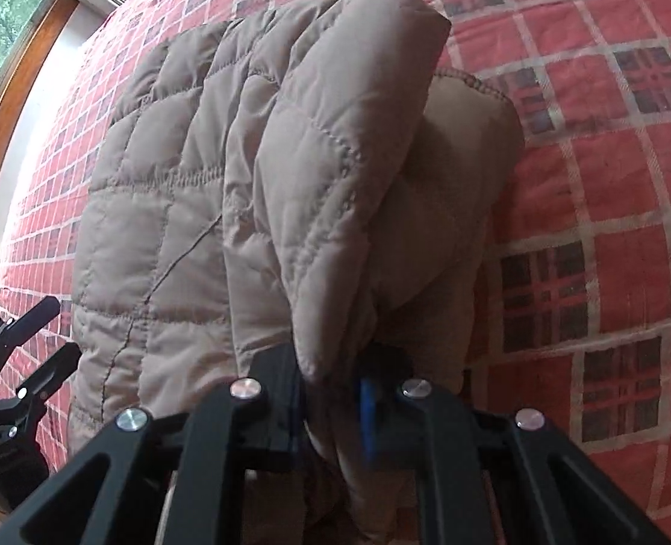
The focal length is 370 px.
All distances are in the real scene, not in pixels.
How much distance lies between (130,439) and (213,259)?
68mm

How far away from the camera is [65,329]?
0.347 metres

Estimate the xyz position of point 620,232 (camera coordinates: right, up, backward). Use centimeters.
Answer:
(13.5, 1.4, -13.7)

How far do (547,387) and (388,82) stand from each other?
14.6 cm

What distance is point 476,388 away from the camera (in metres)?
0.161

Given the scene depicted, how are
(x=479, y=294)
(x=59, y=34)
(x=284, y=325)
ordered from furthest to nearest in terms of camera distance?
(x=59, y=34)
(x=479, y=294)
(x=284, y=325)

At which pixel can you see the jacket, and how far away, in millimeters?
[219,172], 121 millimeters

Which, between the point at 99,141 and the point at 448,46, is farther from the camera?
the point at 99,141

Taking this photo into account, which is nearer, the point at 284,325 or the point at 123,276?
the point at 284,325

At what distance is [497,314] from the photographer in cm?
16.2

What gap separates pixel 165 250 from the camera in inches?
5.01

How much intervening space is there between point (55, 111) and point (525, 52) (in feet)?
2.829

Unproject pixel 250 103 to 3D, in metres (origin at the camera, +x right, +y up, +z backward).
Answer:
(-0.029, 0.057, -0.115)

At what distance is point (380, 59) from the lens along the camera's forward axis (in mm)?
80

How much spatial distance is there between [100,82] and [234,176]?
552 millimetres

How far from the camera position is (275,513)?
91 millimetres

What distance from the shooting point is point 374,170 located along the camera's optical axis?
0.081 meters

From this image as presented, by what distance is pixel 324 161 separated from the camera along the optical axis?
8.4cm
